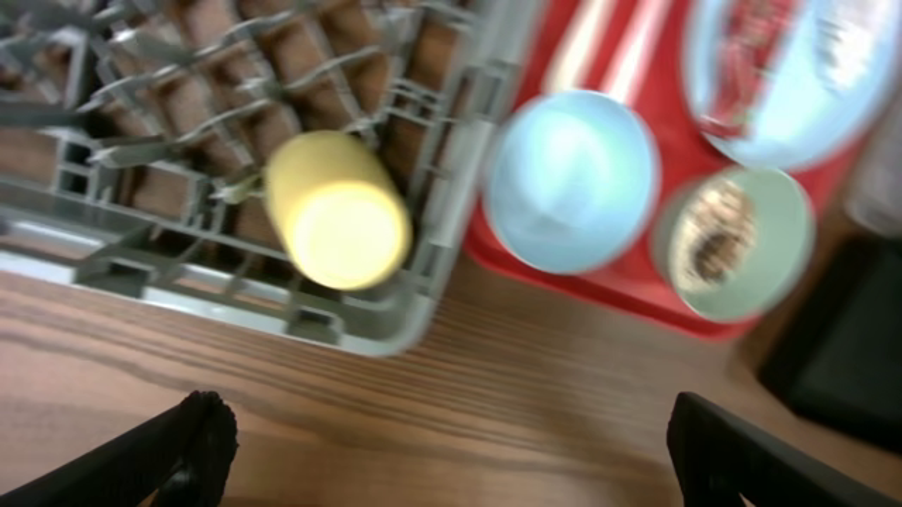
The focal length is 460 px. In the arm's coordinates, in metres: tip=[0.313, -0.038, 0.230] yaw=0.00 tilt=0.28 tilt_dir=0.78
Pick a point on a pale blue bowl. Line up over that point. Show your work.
Pale blue bowl: at (574, 176)
Where the gripper would land: (395, 251)
Gap right in the image ≈ 0.141 m
Gap up in the image ≈ 0.025 m
Image right, in the arm's axes = (cos(yaw), sin(yaw)) = (cos(0.00), sin(0.00)) = (1.000, 0.000)
Image up, in the arm's axes = (-sin(yaw), cos(yaw)) = (0.000, 1.000)
Move = gap right * image right + gap up * image up = 0.141 * (1.000, 0.000) + 0.025 * (0.000, 1.000) = (0.141, 0.025) m
Goal = tip + move = (0.313, -0.038) + (0.141, 0.025) = (0.454, -0.013) m
Length of the move = sqrt(0.141^2 + 0.025^2) = 0.143 m
Lined up before the move (within 0.02 m)? 0.143 >= 0.02, so no
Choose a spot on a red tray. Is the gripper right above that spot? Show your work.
Red tray: at (627, 286)
Where the gripper would land: (395, 251)
Gap right in the image ≈ 0.199 m
Gap up in the image ≈ -0.066 m
Image right, in the arm's axes = (cos(yaw), sin(yaw)) = (cos(0.00), sin(0.00)) = (1.000, 0.000)
Image up, in the arm's axes = (-sin(yaw), cos(yaw)) = (0.000, 1.000)
Move = gap right * image right + gap up * image up = 0.199 * (1.000, 0.000) + (-0.066) * (0.000, 1.000) = (0.199, -0.066) m
Goal = tip + move = (0.313, -0.038) + (0.199, -0.066) = (0.512, -0.104) m
Length of the move = sqrt(0.199^2 + (-0.066)^2) = 0.210 m
Lined up (within 0.02 m)? 0.210 >= 0.02, so no
